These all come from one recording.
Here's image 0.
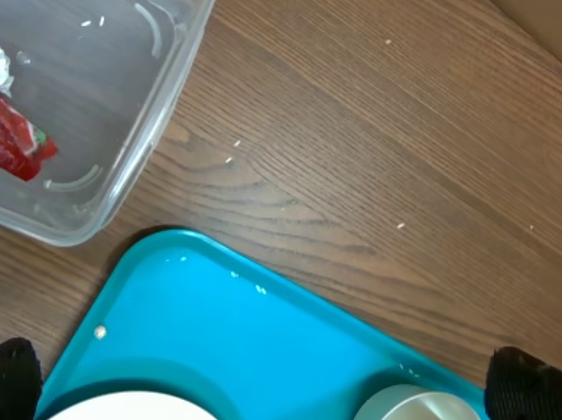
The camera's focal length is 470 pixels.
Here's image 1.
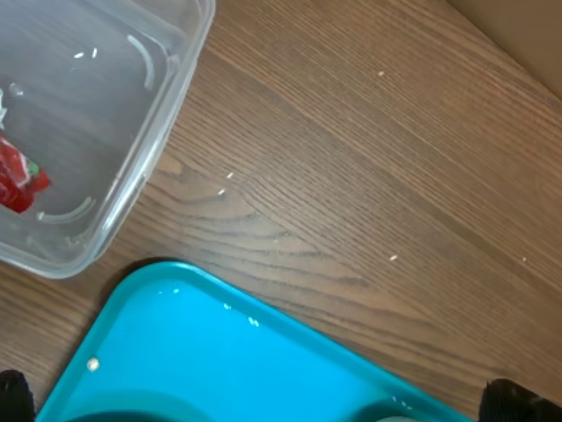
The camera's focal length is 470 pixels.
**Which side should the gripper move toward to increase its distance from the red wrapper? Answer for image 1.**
right

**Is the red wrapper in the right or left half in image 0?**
left

